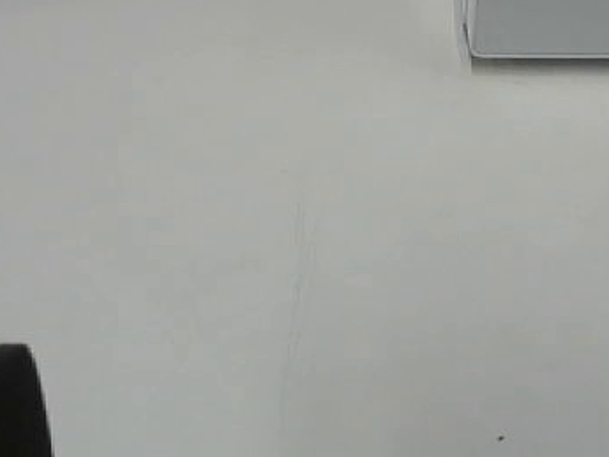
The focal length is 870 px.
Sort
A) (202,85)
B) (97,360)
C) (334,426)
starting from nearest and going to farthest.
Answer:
(334,426) < (97,360) < (202,85)

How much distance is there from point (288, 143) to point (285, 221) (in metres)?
0.057

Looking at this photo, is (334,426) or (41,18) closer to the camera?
(334,426)

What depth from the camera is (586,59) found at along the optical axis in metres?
0.521

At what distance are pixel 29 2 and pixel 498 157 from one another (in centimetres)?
33.5

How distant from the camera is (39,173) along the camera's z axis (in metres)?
0.500

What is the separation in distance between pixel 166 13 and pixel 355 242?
23.2 centimetres

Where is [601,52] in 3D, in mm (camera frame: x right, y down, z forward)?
(176, -105, 499)

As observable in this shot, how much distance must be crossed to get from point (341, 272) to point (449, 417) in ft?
0.306

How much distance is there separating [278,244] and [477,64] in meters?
0.179

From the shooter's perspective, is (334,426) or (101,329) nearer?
(334,426)

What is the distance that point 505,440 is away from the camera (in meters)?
0.376

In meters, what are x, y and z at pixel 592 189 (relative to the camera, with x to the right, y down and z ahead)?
(0.155, -0.021, 0.457)

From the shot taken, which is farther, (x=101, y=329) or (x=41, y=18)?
(x=41, y=18)

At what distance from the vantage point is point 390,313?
1.382 ft

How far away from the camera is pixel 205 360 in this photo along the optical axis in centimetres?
41.5

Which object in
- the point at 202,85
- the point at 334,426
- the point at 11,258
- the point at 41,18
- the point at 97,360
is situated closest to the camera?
the point at 334,426

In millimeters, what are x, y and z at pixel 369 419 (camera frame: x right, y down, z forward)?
(29, 84, 389)

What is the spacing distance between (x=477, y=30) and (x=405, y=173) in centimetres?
9.8

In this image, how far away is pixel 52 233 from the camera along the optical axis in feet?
1.546

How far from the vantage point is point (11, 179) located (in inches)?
19.62

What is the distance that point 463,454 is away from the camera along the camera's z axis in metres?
0.374

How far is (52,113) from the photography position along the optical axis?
53.0 cm
